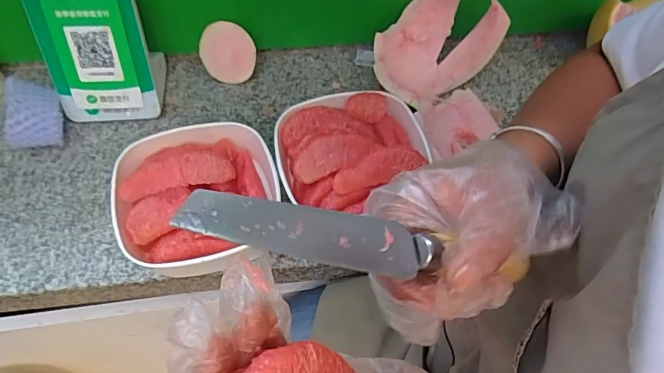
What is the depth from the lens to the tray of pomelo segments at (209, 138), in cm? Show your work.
Edge pixels: (110, 199), (280, 199)
Actual size across the view: about 18.3 cm
Size in the image = 280 - 110 = 170 px
Focal length: about 440 px
Distance = focal length * actual size / size in the image = 440 * 18.3 / 170 = 47.4 cm
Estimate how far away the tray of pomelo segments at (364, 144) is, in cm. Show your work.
Edge pixels: (274, 154), (431, 154)
Actual size across the view: about 18.1 cm
Size in the image = 431 - 274 = 157 px
Distance = focal length * actual size / size in the image = 440 * 18.1 / 157 = 50.7 cm
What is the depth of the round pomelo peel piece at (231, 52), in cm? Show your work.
Edge pixels: (227, 20), (227, 84)
Actual size across the view: about 8.4 cm
Size in the image = 84 - 20 = 64 px
Distance = focal length * actual size / size in the image = 440 * 8.4 / 64 = 57.8 cm
